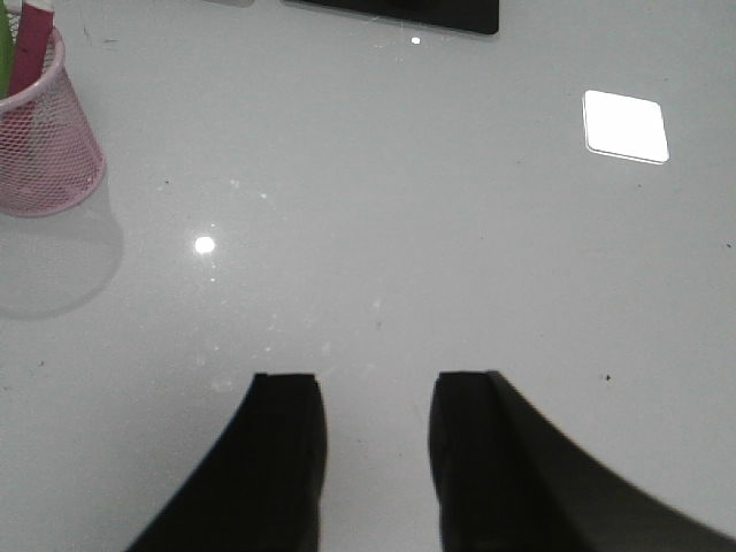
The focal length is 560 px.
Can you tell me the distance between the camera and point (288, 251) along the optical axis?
38.7 centimetres

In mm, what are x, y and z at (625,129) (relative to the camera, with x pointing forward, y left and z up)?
(486, -222, 114)

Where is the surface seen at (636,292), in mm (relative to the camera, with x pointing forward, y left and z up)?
(401, -191, -21)

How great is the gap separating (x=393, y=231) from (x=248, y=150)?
0.128 meters

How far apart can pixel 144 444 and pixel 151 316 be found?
7.8cm

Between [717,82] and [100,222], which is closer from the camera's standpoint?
[100,222]

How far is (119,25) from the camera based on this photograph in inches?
19.05

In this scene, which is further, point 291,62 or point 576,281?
point 291,62

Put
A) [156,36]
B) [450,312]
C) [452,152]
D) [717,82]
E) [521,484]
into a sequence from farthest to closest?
1. [717,82]
2. [156,36]
3. [452,152]
4. [450,312]
5. [521,484]

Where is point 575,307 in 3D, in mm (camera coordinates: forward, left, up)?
(390, -145, -31)

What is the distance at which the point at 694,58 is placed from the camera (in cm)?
54.8

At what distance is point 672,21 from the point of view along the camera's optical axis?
57.6 centimetres

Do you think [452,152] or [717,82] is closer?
[452,152]

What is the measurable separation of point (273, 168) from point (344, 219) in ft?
0.225

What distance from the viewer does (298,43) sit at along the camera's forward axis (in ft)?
1.635

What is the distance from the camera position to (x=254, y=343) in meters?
0.351

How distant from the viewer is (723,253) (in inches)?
16.83

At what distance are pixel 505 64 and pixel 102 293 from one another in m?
0.384

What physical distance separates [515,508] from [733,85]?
1.941ft

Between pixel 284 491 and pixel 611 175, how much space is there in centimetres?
44.5

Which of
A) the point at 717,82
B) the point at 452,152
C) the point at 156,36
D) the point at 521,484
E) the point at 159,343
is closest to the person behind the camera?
the point at 521,484

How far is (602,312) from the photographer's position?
39.0 centimetres

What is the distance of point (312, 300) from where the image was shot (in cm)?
37.1
